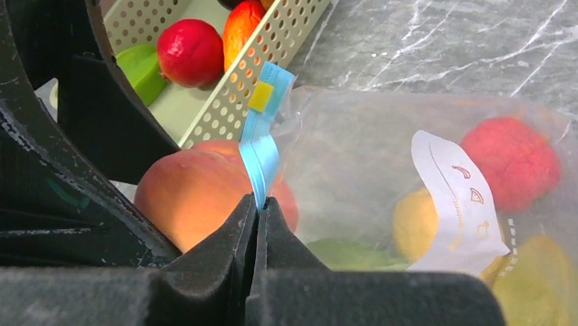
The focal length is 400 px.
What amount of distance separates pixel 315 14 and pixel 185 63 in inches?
5.88

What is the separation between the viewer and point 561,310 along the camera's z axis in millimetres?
265

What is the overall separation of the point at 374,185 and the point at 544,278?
0.464 ft

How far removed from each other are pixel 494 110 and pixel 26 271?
1.207ft

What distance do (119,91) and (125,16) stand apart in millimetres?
323

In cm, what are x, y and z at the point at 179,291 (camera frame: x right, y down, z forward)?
(-1.1, 1.3, 4.1)

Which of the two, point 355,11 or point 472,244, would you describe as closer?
point 472,244

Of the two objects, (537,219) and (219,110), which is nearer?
(537,219)

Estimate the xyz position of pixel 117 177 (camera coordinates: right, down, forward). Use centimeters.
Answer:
(-9.4, 0.8, 21.6)

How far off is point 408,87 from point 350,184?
4.28 inches

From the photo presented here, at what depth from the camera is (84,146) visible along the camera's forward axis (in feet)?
0.674

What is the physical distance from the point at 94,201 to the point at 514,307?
0.255 meters

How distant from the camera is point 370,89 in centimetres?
39.3

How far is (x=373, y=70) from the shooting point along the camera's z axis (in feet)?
1.308

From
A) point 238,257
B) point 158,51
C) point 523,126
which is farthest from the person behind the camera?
point 158,51

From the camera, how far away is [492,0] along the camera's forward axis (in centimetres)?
38.0

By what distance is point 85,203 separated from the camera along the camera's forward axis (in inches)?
5.56

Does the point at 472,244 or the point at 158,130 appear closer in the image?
the point at 158,130

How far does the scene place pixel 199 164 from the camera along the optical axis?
17.2 centimetres

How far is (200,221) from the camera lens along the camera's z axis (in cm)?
15.9

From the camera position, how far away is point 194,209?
6.34 inches

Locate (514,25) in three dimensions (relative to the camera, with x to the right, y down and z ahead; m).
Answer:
(0.205, -0.126, 0.364)

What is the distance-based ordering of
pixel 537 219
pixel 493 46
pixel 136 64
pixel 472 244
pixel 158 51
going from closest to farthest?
pixel 472 244
pixel 537 219
pixel 493 46
pixel 158 51
pixel 136 64
